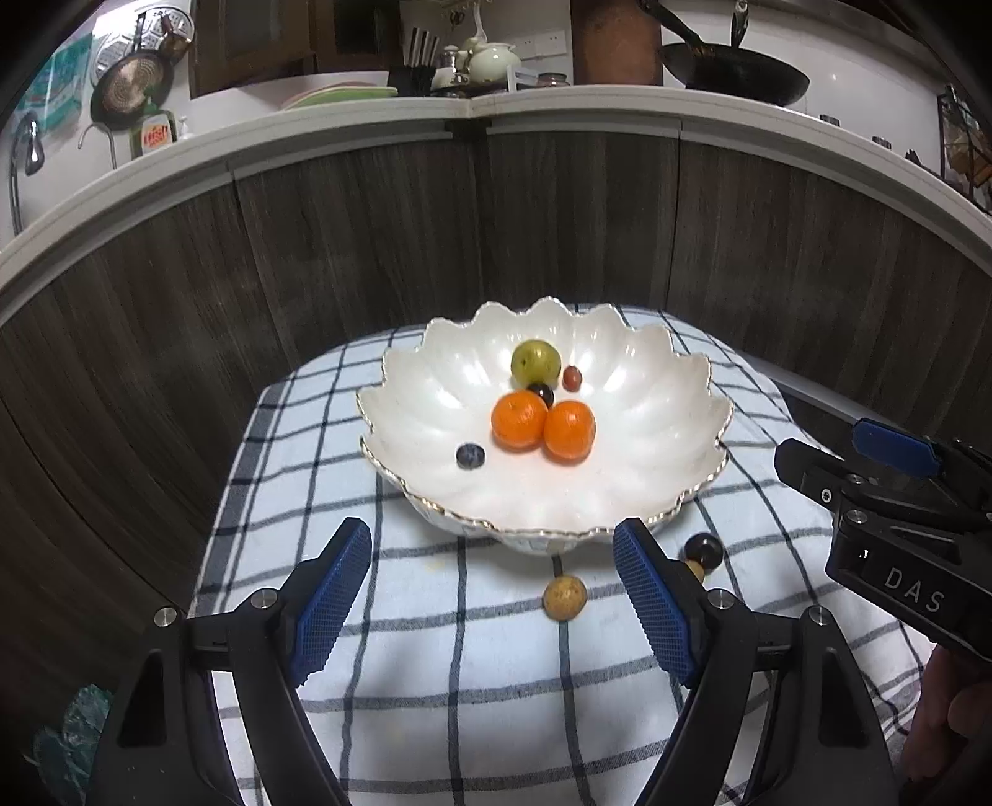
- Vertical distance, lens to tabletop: 224 mm
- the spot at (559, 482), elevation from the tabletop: 0 mm
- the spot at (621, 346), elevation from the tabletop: 36 mm
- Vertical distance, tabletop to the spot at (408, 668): 0 mm
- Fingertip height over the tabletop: 113 mm
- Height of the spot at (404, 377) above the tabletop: 43 mm
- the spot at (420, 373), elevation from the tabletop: 36 mm
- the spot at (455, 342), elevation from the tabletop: 43 mm
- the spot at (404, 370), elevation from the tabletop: 47 mm
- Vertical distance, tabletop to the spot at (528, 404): 39 mm
